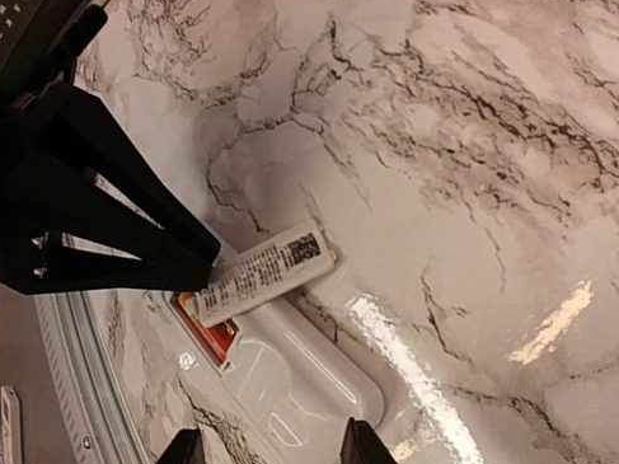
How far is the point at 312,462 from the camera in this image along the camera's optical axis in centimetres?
13.3

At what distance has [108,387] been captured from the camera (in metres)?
0.271

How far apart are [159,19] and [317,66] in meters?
0.174

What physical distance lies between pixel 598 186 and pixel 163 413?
233mm

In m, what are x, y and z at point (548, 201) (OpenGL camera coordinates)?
(0.069, 0.008, -0.114)

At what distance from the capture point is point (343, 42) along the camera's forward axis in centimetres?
16.8

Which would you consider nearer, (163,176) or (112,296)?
(163,176)

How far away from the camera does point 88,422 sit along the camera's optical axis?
0.941 ft

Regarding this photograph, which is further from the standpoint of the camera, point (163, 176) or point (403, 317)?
point (163, 176)

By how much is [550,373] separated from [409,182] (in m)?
0.076

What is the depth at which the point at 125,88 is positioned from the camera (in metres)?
0.301

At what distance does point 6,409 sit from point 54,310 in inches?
9.25

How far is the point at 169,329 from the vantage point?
0.226 meters

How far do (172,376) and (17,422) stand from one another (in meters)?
0.393

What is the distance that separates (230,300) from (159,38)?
20.9 centimetres

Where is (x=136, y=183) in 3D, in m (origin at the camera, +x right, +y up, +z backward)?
(-0.061, 0.017, -0.146)

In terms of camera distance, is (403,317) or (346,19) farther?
(346,19)

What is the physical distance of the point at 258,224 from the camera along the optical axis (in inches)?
7.45

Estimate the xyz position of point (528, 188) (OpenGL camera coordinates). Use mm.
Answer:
(65, 12, -118)

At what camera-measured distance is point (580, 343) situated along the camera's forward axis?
0.103 meters

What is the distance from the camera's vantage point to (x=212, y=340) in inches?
6.70

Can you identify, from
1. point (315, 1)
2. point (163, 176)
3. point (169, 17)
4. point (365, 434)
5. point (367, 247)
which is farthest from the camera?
point (169, 17)

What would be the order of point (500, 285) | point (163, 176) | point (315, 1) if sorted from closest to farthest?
point (500, 285) → point (315, 1) → point (163, 176)
